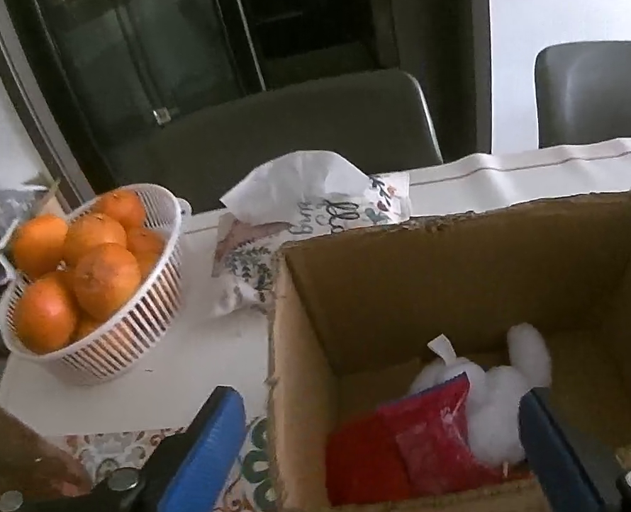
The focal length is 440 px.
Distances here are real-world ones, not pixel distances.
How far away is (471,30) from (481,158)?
89.6 cm

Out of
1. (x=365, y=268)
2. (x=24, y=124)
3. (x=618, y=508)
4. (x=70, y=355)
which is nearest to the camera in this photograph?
(x=618, y=508)

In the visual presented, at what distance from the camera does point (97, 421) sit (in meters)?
0.38

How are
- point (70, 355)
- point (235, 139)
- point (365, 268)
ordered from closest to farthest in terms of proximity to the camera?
point (365, 268) < point (70, 355) < point (235, 139)

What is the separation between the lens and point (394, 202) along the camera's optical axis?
0.43 m

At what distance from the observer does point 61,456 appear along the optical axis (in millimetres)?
308

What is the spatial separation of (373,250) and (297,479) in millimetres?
131

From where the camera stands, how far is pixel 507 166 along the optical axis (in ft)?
1.63

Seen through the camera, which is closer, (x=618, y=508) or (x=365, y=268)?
(x=618, y=508)

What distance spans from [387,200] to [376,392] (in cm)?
19.4

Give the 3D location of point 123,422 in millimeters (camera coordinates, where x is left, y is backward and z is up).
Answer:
(190, -369, -154)

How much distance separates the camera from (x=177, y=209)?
453 mm

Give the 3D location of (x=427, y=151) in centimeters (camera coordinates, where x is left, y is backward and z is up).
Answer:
(-13.7, -52.5, 13.2)

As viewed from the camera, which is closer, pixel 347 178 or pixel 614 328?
pixel 614 328

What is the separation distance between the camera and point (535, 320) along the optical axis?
0.29 meters

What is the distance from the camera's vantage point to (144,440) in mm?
350

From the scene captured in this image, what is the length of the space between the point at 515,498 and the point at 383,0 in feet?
5.00

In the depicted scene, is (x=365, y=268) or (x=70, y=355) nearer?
(x=365, y=268)

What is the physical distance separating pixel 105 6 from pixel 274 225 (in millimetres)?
1257

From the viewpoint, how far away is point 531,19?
3.602ft

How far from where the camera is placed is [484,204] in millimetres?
457

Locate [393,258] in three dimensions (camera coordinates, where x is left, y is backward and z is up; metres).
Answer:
(-0.045, -0.248, -0.002)

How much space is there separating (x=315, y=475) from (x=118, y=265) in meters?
0.26
